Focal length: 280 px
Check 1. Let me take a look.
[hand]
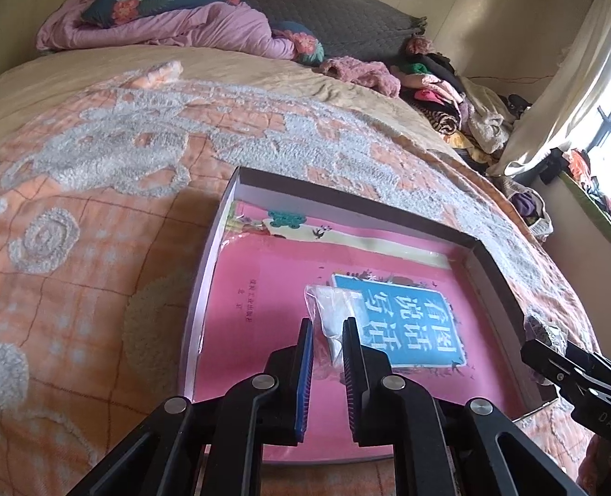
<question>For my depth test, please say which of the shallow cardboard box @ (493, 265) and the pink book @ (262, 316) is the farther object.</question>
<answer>the shallow cardboard box</answer>
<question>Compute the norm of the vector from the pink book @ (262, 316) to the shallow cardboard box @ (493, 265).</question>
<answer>28 cm</answer>
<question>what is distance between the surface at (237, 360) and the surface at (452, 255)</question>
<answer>29 cm</answer>
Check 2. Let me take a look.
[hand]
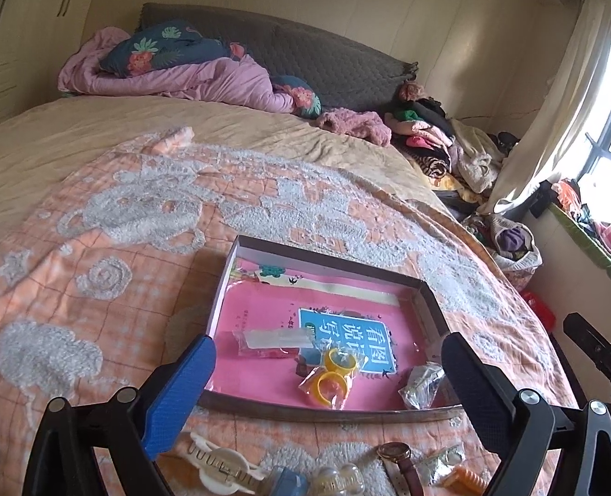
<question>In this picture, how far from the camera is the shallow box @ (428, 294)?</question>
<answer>42 cm</answer>
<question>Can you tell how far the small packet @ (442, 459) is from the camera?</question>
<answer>21 cm</answer>
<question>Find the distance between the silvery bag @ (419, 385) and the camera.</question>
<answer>27 cm</answer>
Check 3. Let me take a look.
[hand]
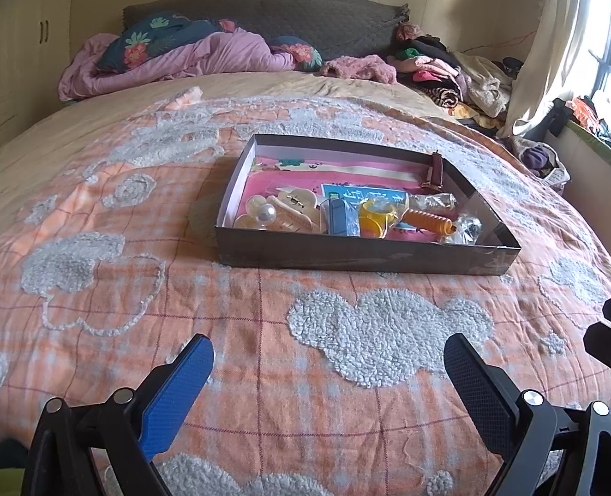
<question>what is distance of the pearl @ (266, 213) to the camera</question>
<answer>24 cm</answer>
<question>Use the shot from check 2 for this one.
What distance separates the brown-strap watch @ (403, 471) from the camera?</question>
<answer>19 cm</answer>
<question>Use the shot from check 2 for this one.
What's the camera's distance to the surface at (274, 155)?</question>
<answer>81 cm</answer>
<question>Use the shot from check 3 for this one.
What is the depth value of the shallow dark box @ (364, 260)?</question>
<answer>24 cm</answer>
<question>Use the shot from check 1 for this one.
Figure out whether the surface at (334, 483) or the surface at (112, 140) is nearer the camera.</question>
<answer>the surface at (334, 483)</answer>
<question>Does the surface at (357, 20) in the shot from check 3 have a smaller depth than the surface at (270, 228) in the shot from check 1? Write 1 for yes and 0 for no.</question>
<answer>0</answer>
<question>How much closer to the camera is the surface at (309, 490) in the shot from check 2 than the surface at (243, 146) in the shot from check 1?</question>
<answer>17 cm</answer>
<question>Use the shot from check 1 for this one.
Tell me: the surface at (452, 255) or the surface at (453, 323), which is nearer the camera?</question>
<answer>the surface at (453, 323)</answer>
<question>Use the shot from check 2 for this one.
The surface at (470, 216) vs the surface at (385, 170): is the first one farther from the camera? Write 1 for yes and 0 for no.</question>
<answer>1</answer>
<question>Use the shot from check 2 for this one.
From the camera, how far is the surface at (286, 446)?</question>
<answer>21 cm</answer>
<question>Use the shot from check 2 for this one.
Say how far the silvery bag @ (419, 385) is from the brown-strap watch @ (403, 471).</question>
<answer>10 cm</answer>
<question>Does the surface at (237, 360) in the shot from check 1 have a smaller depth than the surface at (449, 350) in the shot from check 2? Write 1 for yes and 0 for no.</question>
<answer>0</answer>
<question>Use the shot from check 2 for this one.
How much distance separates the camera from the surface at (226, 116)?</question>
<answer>106 cm</answer>
